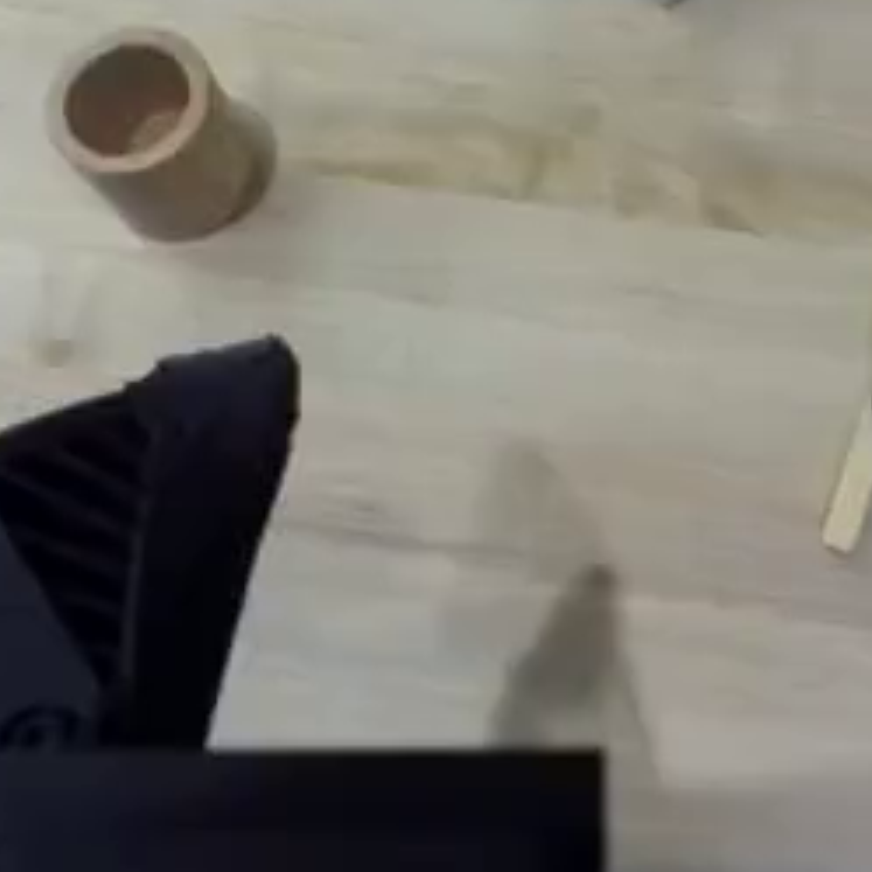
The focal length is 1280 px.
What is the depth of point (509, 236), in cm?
48.1
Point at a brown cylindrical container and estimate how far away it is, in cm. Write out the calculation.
Position in the image: (159, 138)
Edges: (84, 54), (238, 216)
Apparent span = sqrt((238 - 84)**2 + (216 - 54)**2) = 224 px
Physical span ~ 7.8 cm
Distance from the camera = focal length * physical span / apparent span = 1280 * 7.8 / 224 = 44.6 cm
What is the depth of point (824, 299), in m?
0.466
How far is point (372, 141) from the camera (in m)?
0.498
